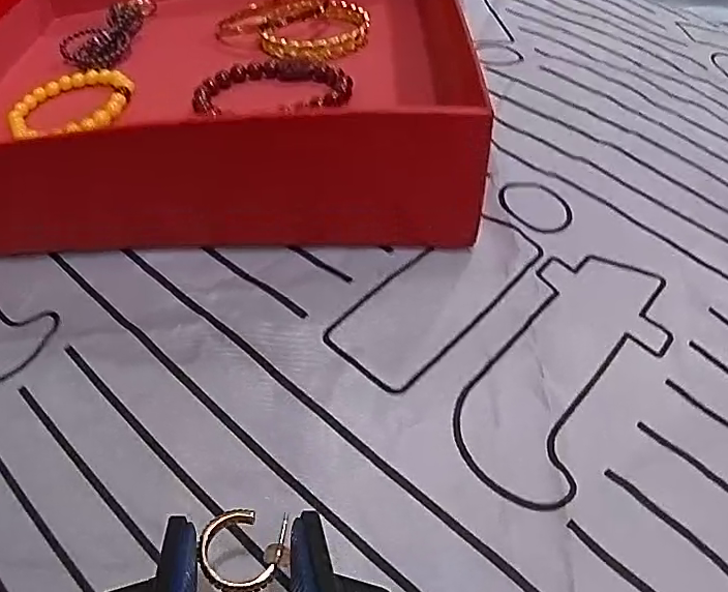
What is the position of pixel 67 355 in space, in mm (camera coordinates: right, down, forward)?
(-88, 17, 176)

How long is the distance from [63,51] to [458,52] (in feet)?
0.719

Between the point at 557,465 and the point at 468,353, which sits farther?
the point at 468,353

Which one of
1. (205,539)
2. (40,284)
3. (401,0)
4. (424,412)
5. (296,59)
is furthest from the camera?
(401,0)

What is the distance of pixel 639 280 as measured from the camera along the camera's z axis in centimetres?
19.5

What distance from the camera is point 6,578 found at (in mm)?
130

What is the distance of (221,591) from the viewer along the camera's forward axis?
5.17 inches

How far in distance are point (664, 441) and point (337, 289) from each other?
0.340 feet

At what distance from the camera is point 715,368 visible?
0.565ft

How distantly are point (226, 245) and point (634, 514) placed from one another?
0.471 feet

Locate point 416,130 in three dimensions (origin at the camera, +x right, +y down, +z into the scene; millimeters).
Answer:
(15, -44, 168)

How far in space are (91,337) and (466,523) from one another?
0.395 ft

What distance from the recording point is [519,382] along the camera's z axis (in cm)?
17.0

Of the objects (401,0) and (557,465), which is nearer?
(557,465)

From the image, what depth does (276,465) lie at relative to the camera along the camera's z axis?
154 millimetres

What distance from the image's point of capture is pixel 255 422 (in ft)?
0.529

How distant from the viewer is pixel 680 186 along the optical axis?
23.0 centimetres

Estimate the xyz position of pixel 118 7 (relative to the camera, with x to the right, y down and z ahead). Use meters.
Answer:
(-0.132, -0.171, 0.324)

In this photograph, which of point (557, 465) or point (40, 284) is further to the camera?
point (40, 284)

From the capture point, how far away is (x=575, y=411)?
0.536 feet

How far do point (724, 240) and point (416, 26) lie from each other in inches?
7.39

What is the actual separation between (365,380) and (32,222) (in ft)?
0.397

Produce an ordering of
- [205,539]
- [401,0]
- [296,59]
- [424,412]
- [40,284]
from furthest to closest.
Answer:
[401,0], [296,59], [40,284], [424,412], [205,539]
